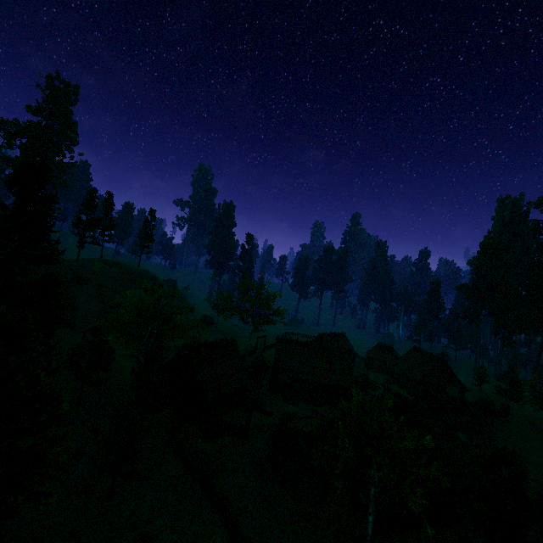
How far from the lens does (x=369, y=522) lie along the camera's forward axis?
18125 mm

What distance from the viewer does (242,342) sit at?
6700cm

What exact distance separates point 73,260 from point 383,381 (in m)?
72.6

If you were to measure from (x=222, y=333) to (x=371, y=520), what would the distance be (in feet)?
185

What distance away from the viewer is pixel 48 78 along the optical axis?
6253cm

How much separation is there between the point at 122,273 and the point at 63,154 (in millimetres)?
32297

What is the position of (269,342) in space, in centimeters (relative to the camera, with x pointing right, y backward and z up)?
(-57, -7350, -1918)

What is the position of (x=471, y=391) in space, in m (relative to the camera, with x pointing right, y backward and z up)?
(43.70, -59.38, -26.25)

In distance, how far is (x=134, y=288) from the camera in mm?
65125

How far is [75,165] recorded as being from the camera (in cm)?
6838

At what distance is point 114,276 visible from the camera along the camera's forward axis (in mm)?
61312

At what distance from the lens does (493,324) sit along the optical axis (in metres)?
66.5

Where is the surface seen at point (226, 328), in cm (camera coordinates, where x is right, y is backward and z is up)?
(-1297, -7756, -1636)

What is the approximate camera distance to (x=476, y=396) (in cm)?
5622

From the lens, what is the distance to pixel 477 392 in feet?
195

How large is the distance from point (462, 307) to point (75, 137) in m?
106
